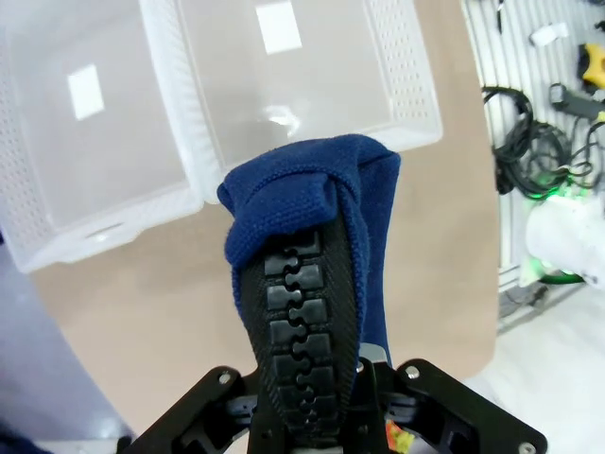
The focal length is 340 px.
Operator: Find the distance between the spot at pixel (543,405) and the navy pouch at (312,199). In cm, please.
Robot: 162
Operator: Find the distance between the spot at pixel (532,398) and the spot at pixel (175,243). In cm, please.
Robot: 158
Operator: Find the distance between the spot at pixel (554,37) and the spot at pixel (9,292). In cm, please.
Robot: 214
Operator: Find the distance between the spot at pixel (81,437) and the spot at pixel (217,37). In cm, please.
Robot: 234
Operator: is the camera less than 20 cm away from the spot at pixel (217,37)
Yes or no?
Robot: no
Operator: Depth estimate for the navy pouch at (312,199), please. In cm, please.
Robot: 7
